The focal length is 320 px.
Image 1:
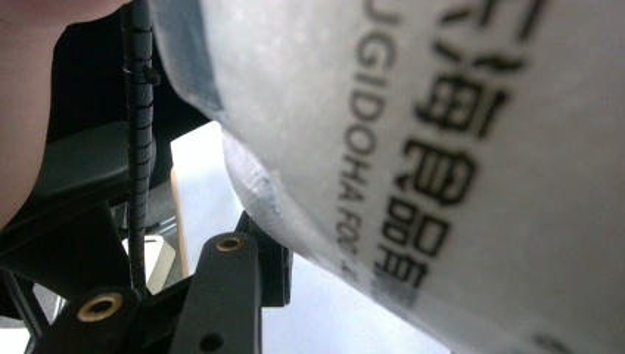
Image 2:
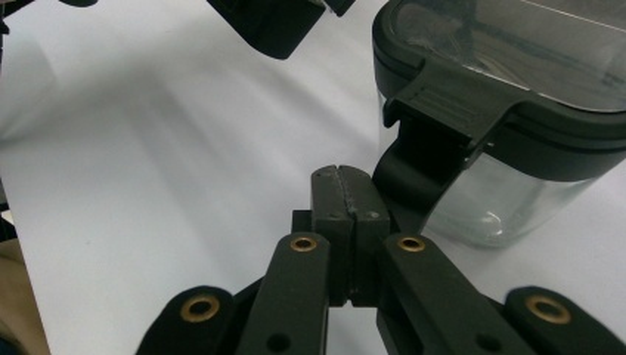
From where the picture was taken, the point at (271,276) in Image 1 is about 3.7in away.
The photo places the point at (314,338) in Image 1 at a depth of 7.6in.
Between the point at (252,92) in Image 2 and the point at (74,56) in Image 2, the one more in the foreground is the point at (252,92) in Image 2.
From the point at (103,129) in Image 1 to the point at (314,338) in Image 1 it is 9.6in.
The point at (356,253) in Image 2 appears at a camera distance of 3.0in.
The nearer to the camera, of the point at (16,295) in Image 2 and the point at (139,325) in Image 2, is the point at (139,325) in Image 2.
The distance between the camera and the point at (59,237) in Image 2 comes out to 7.6in.
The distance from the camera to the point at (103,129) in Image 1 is 10.9in.
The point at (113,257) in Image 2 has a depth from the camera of 7.0in.
